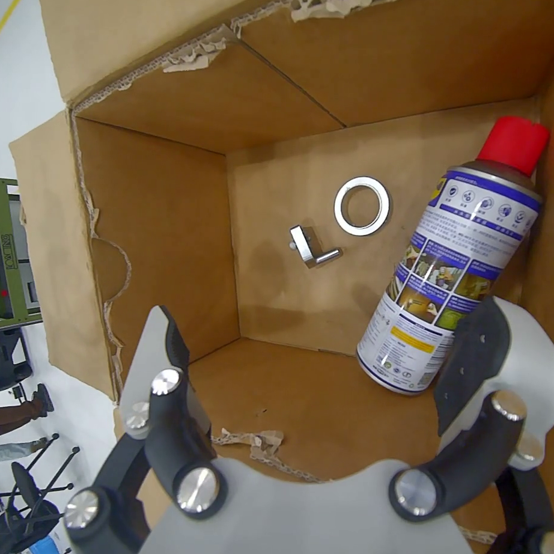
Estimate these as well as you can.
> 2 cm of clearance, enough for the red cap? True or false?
False
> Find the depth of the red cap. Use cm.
16.5
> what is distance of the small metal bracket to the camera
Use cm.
26.9
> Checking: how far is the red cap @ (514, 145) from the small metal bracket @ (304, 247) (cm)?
17.4
